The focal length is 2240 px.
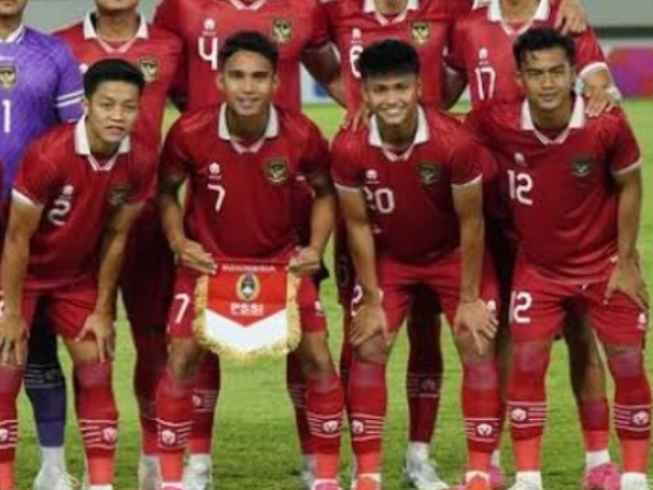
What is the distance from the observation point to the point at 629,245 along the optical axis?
907 cm

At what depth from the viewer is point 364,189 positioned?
9.09m

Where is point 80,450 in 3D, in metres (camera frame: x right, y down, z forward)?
(-1.14, 0.95, 10.40)

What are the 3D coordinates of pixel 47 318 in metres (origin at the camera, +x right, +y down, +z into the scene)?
(-1.14, 0.30, 9.15)

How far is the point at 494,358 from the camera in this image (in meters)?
9.26

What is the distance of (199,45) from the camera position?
9.66 metres

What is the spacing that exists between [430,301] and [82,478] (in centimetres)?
169

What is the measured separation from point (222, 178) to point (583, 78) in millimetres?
1640

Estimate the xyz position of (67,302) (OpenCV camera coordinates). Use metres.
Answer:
(-1.05, 0.23, 9.03)

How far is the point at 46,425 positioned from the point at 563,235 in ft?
7.41

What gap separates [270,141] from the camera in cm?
891

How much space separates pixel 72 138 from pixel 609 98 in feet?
7.16

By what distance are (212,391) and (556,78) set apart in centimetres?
201

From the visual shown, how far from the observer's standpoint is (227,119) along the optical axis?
29.2 feet

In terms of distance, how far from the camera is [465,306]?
913 centimetres

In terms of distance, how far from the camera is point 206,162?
8.93 metres

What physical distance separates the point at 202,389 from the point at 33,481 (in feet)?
2.70

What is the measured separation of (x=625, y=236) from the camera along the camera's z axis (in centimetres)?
908
